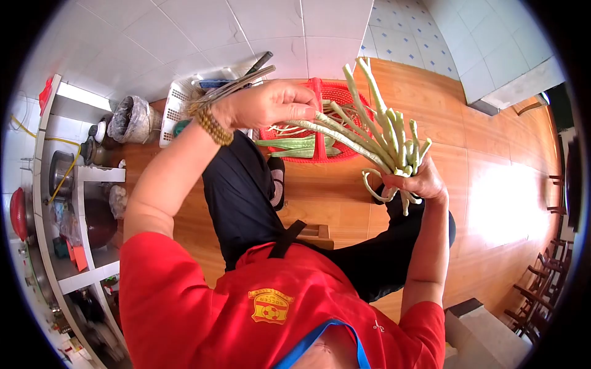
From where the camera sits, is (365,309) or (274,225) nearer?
(365,309)

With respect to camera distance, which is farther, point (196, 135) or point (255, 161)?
point (255, 161)

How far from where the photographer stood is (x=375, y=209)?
74.3cm

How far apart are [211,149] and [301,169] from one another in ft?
1.880

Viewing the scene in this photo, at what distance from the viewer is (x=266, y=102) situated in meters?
0.200

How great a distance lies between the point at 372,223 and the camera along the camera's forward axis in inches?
29.56

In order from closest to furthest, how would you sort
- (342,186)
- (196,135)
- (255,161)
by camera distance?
(196,135) < (255,161) < (342,186)

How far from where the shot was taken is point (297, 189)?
2.615ft

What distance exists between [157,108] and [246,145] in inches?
38.85

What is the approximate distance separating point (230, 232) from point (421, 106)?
1002mm

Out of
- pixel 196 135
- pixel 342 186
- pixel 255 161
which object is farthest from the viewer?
pixel 342 186

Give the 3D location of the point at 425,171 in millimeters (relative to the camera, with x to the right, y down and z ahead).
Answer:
(202, -18, 236)

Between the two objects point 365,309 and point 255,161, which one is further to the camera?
point 255,161

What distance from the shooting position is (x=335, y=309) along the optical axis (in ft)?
0.626

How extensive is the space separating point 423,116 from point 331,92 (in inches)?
20.07

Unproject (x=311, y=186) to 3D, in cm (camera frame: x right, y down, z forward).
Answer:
(8.0, 1.2, 78.9)

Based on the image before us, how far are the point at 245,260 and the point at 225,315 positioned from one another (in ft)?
0.721

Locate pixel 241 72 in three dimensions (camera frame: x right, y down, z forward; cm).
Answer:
(-22.2, -48.3, 69.8)

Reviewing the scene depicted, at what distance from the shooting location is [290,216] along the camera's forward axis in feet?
2.638

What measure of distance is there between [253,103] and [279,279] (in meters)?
0.224

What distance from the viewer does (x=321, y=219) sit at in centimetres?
79.5

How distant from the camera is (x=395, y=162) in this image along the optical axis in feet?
0.796

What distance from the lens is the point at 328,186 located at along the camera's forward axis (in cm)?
78.8
